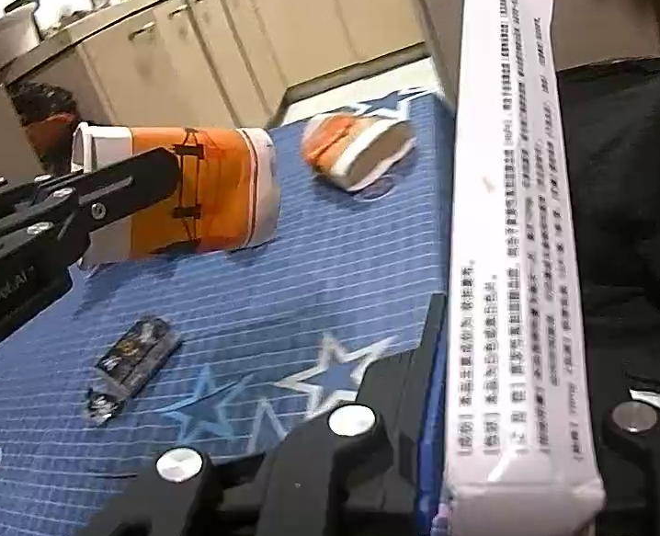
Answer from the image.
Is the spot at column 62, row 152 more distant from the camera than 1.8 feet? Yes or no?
yes
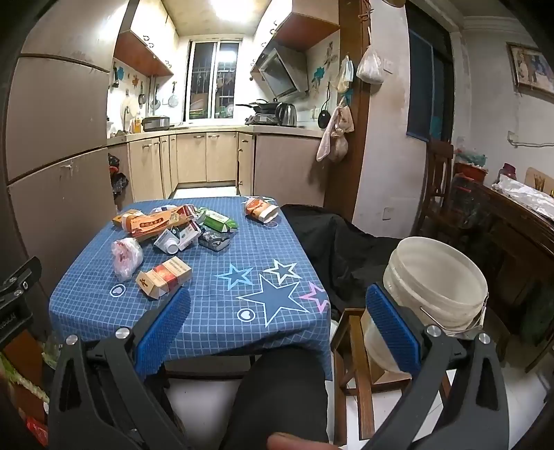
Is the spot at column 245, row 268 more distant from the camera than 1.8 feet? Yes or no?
no
